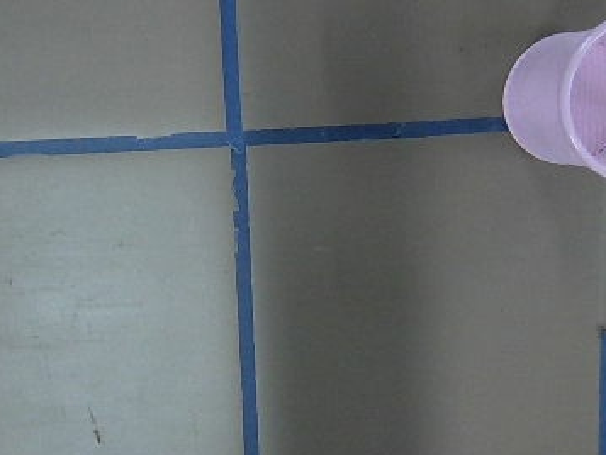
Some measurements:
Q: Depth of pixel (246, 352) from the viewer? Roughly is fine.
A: Close to 52 centimeters.
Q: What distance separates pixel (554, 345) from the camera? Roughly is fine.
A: Somewhere near 54 centimeters.
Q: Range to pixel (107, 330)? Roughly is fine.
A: Depth: 51 centimeters.
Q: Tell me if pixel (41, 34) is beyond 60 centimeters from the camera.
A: No.
